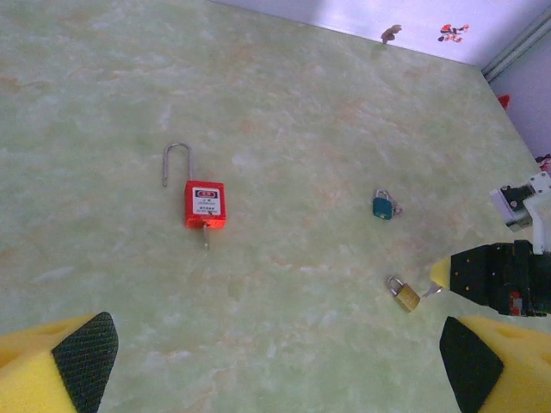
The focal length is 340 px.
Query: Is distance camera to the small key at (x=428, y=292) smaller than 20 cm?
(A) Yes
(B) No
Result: (B)
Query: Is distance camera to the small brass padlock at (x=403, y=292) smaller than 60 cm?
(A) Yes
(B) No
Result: (A)
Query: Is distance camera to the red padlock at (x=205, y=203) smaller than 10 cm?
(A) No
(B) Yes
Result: (A)
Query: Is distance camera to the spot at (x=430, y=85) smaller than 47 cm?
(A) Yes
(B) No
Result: (B)
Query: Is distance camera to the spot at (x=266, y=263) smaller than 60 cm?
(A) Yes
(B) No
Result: (A)
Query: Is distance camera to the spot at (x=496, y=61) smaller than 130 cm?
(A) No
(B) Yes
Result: (B)
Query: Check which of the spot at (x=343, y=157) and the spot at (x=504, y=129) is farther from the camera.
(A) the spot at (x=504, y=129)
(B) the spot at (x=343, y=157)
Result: (A)
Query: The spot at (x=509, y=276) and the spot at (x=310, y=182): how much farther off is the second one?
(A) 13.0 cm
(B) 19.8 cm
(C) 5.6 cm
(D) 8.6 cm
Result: (A)
